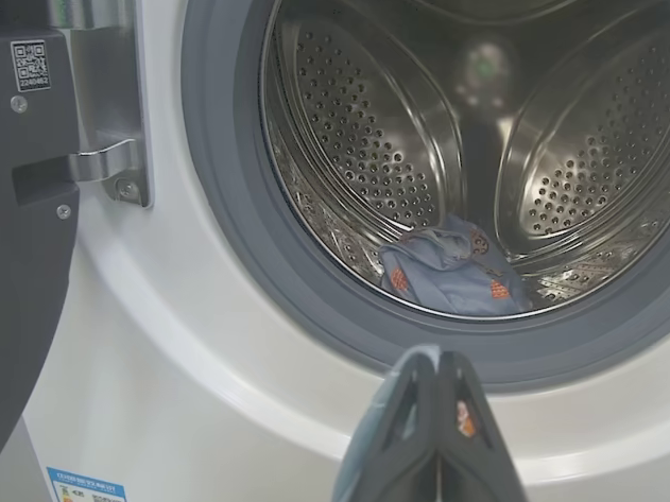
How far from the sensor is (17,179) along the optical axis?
0.26 m

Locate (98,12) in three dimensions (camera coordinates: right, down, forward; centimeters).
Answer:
(-10.8, -11.0, 26.8)

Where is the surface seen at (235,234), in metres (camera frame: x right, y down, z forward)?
(-0.060, -0.010, 0.339)

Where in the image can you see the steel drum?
(366, 117)

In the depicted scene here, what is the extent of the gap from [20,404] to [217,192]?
150 millimetres

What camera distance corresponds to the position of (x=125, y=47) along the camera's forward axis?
287mm

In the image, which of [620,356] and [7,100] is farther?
[620,356]

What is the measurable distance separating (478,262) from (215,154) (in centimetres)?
26.3

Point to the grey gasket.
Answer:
(219, 169)

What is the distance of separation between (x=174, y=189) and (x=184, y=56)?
0.08 meters

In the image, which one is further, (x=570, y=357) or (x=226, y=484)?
(x=226, y=484)

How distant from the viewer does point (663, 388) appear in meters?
0.32

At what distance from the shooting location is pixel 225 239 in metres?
0.34

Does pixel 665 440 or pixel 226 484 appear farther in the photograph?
pixel 226 484

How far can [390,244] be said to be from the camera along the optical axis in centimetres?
48.6

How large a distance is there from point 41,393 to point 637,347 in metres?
0.42

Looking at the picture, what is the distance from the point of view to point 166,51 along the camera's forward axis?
0.957ft

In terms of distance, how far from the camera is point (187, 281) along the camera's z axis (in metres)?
0.36

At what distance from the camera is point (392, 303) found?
16.40 inches
